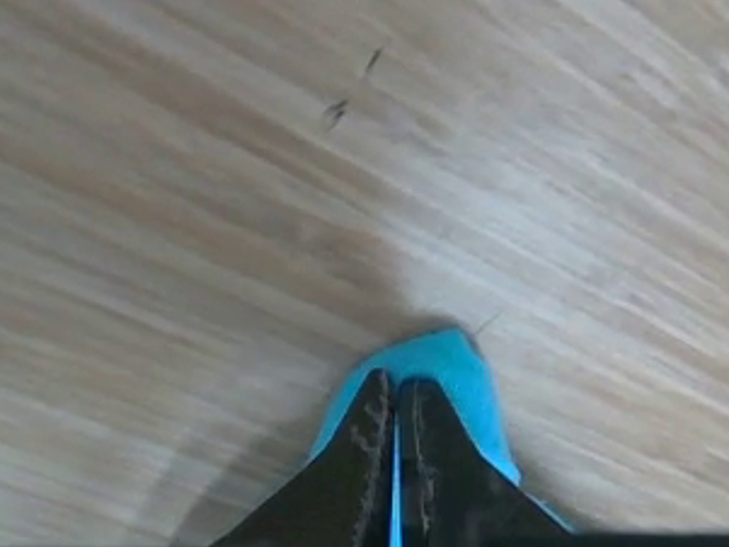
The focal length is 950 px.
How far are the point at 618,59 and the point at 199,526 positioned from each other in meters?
0.103

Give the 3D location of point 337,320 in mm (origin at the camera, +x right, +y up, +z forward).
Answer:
(-4, -7, 148)

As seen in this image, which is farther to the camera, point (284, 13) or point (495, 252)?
point (495, 252)

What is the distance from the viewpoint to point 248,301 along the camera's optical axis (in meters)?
0.144

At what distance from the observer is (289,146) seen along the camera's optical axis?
0.133 meters

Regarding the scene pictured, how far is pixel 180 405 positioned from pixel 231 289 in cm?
2.3

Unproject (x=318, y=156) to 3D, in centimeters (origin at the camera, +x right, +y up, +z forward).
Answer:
(-0.6, 1.6, 13.4)

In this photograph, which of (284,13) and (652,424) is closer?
(284,13)

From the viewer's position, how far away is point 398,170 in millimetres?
137

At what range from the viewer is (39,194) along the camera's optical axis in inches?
5.17

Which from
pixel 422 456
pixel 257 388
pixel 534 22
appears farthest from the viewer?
pixel 257 388

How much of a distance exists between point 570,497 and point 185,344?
0.255ft

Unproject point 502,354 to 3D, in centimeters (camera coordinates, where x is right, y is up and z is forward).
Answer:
(2.3, -1.3, 15.6)

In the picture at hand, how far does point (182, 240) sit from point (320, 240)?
0.065 feet

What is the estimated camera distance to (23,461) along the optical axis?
15.3cm

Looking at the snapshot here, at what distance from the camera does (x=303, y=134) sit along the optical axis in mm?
132

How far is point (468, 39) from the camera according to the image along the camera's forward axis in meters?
0.128

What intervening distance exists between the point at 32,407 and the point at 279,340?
0.039 metres

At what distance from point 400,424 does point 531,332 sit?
40 mm

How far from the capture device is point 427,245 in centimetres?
14.4

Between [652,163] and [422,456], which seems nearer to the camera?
[422,456]

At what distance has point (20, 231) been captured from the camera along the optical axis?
134mm

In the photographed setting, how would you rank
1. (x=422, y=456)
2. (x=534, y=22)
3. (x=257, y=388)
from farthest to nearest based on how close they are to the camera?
(x=257, y=388), (x=534, y=22), (x=422, y=456)
